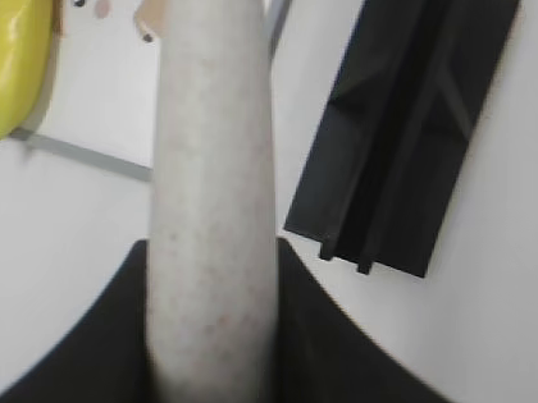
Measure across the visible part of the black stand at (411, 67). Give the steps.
Physical size ~ 7.6 cm
Edges: (348, 45), (486, 93)
Apparent size = sqrt((486 - 348)**2 + (93 - 45)**2) = 146 px
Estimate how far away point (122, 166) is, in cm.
37.2
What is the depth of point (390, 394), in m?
0.070
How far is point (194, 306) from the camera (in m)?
0.085
